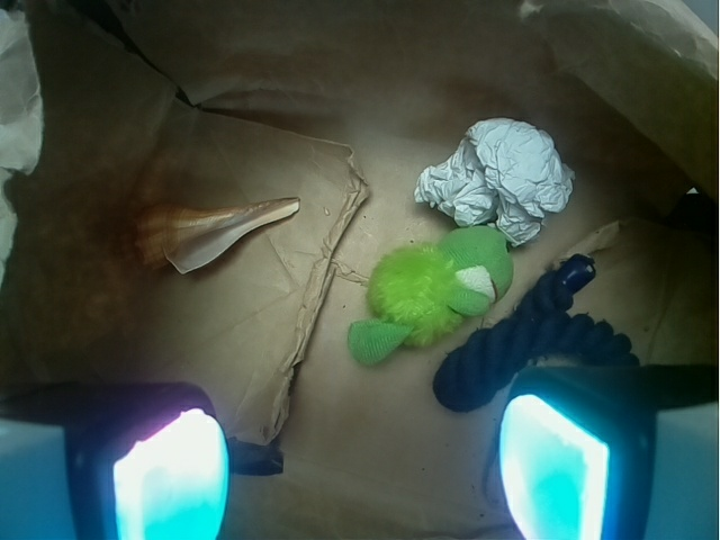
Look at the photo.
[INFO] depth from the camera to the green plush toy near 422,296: 15.6 centimeters
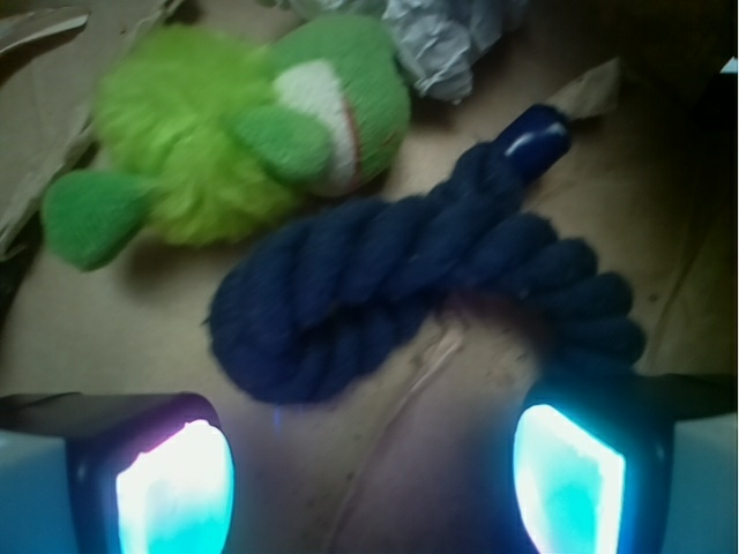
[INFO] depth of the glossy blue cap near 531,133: 8.5 centimeters
